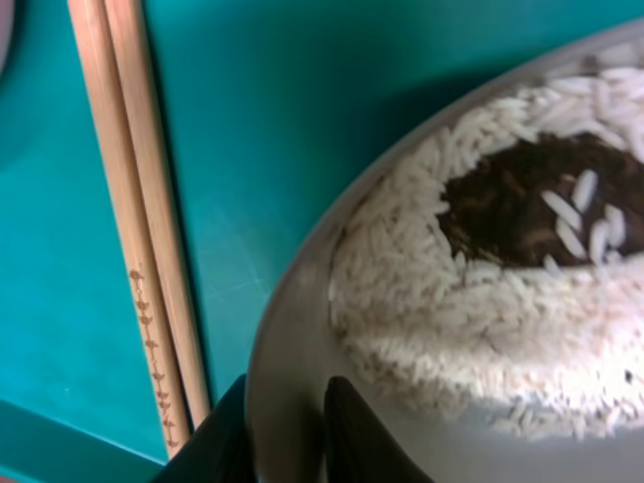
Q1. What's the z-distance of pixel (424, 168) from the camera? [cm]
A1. 9.1 cm

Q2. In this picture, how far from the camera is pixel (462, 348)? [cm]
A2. 10.7 cm

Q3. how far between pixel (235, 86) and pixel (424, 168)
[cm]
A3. 4.4 cm

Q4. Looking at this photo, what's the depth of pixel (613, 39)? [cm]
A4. 8.2 cm

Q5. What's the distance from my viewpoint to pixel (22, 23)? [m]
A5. 0.093 m

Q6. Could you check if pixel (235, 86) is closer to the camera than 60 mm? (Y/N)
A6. N

